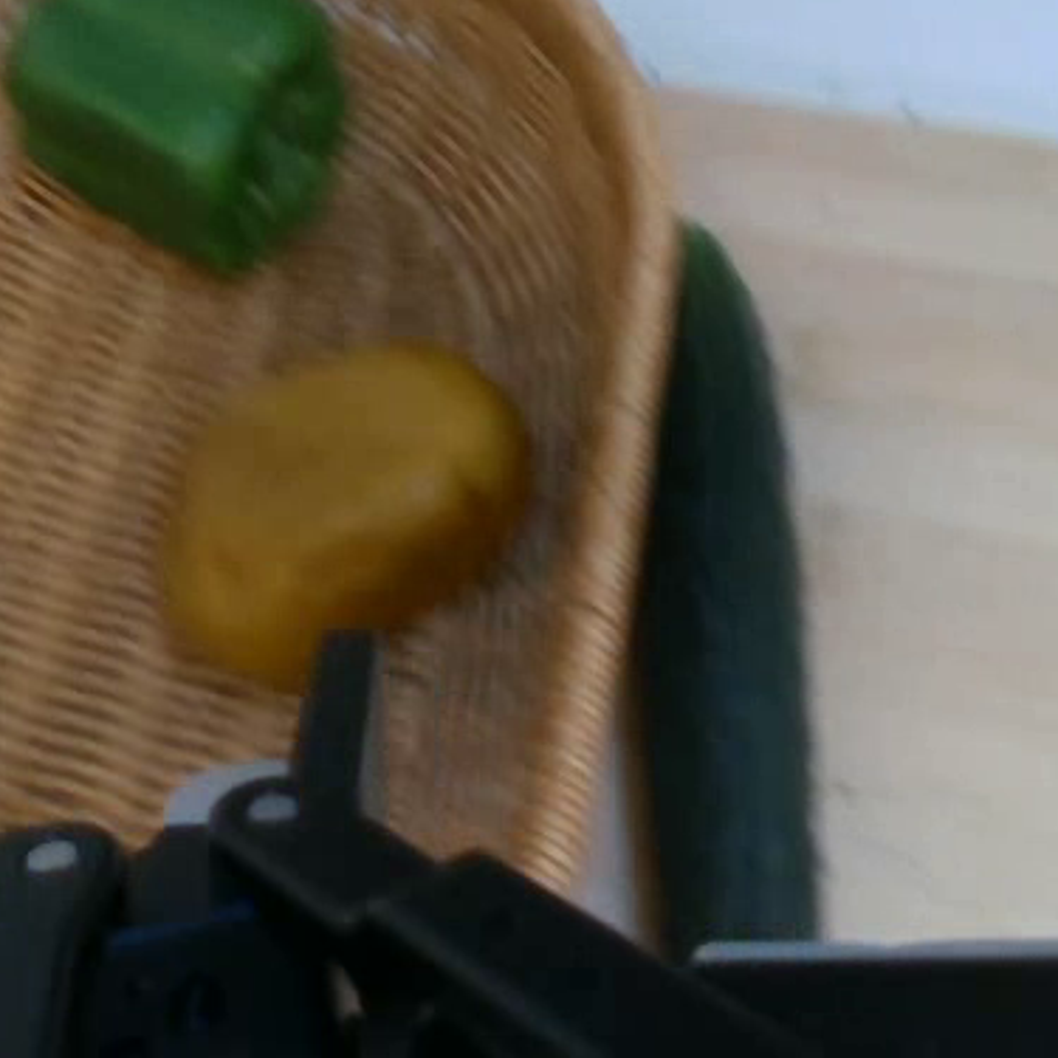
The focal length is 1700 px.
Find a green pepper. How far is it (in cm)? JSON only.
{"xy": [173, 71], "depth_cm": 41.5}
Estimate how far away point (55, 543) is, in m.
0.43
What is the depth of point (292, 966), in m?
0.12
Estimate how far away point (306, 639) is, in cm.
37.3
